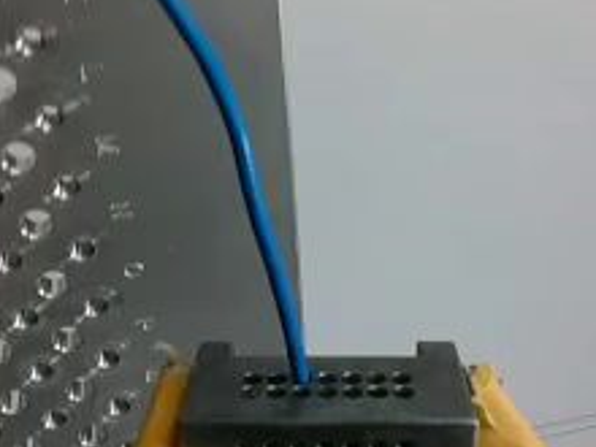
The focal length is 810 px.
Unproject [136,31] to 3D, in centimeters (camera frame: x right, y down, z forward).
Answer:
(-4.0, -4.7, 20.7)

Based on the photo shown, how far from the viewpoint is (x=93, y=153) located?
22.0cm

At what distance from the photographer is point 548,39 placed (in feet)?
3.197

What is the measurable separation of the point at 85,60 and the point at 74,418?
0.117m

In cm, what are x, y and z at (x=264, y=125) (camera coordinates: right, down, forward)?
(-0.9, -2.7, 22.7)

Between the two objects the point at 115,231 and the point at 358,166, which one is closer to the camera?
the point at 115,231

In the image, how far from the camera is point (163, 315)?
24.9cm

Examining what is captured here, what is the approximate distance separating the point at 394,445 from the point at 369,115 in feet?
2.860

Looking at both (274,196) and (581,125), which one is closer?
(274,196)

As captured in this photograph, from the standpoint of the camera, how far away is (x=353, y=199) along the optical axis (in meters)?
1.018

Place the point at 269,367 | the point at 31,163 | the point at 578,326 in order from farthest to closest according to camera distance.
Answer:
the point at 578,326 > the point at 31,163 > the point at 269,367

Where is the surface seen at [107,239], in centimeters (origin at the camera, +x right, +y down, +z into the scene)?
(-5.4, 0.5, 23.2)

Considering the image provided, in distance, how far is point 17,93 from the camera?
0.208 meters

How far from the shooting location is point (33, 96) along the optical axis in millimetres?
209

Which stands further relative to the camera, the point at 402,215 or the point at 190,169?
the point at 402,215

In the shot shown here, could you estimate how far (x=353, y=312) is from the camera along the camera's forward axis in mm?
1105

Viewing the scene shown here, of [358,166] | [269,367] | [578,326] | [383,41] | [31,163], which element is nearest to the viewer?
[269,367]

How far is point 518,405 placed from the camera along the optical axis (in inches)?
49.66

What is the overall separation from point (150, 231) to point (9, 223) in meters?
0.038

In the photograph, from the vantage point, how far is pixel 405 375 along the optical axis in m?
0.122

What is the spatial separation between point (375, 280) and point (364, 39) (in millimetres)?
327

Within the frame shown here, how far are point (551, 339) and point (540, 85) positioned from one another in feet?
1.343

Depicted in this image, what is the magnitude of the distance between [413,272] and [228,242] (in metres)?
0.873
